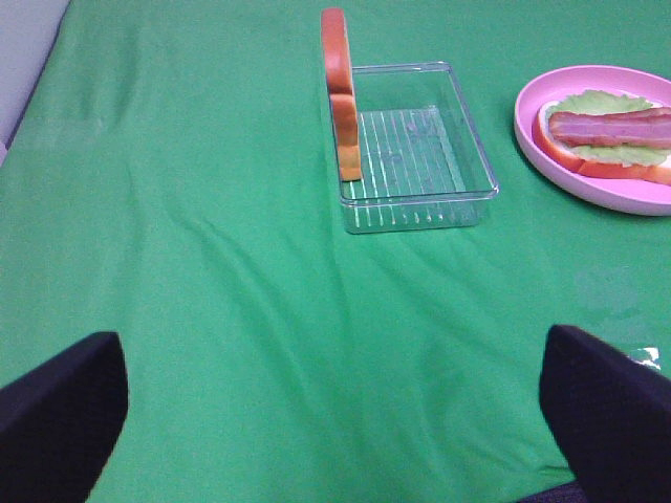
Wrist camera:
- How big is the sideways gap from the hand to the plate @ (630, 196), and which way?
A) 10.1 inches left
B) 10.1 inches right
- B
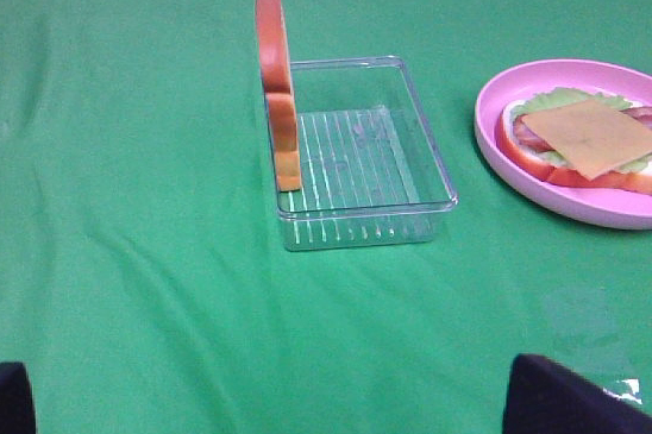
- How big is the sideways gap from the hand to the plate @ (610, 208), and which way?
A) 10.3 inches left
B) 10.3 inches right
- B
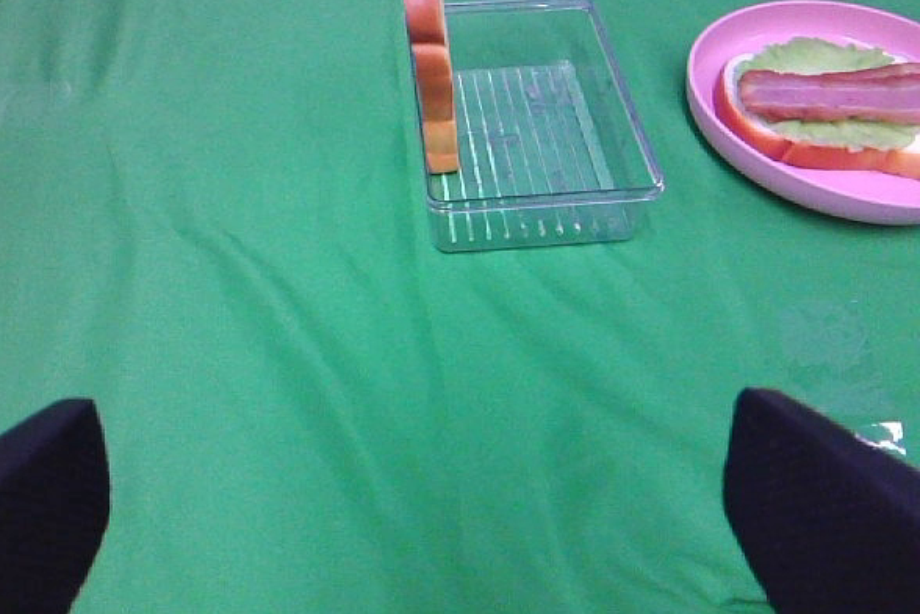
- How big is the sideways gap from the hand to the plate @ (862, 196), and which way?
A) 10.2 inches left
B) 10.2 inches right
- B
